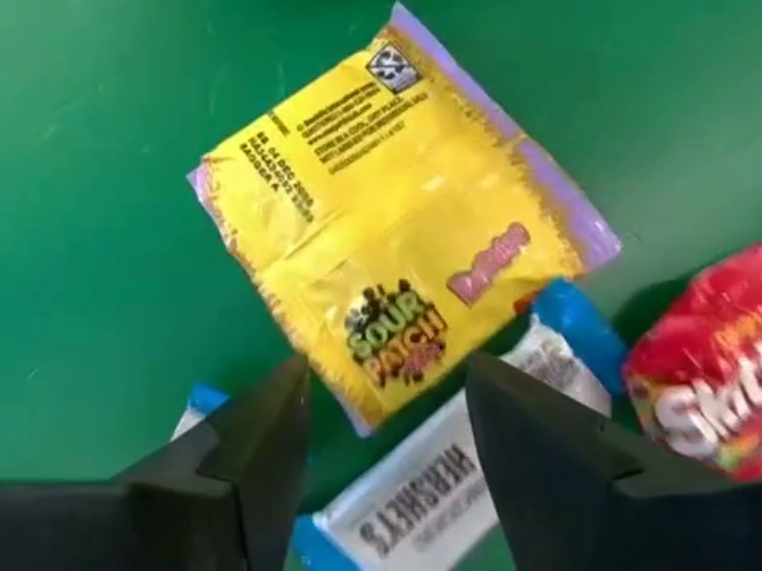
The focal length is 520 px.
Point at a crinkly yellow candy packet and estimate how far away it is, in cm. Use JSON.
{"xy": [402, 230], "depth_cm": 12.0}
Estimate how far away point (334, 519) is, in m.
0.12
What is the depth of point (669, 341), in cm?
11.7
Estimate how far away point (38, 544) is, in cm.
3.6
